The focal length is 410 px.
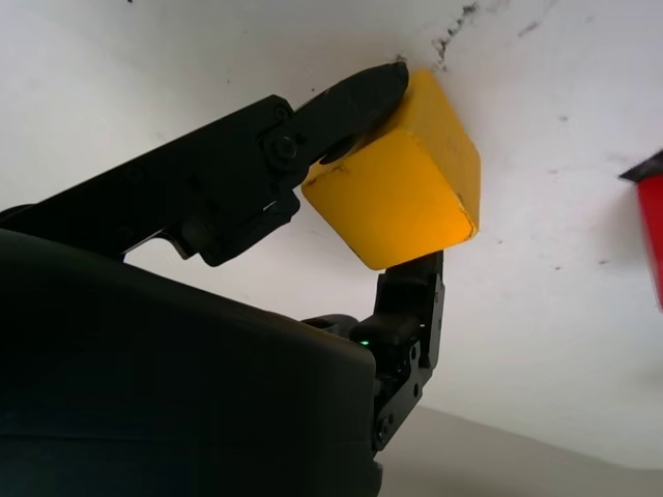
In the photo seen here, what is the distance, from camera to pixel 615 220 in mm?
216

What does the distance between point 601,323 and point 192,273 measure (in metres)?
0.37

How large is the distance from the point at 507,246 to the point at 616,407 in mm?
387

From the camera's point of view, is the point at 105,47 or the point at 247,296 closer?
the point at 105,47

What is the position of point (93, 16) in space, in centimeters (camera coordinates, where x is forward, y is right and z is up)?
(17.8, -10.9, 10.3)

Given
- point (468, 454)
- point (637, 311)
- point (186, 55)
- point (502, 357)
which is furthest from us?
point (468, 454)

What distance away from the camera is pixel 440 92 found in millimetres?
156

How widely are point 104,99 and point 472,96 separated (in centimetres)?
19.4

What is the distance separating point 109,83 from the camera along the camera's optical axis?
0.693ft

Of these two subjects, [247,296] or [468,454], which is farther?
[468,454]

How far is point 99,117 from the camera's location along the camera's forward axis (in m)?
0.24

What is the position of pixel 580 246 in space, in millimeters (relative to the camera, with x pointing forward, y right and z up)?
(242, 144, 2)

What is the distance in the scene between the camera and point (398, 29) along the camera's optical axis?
153mm

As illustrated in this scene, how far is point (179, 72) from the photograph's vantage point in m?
0.19

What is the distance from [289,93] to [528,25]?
0.10 metres

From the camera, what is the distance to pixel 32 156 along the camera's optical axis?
29.1 cm

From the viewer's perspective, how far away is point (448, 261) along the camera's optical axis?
0.950 ft
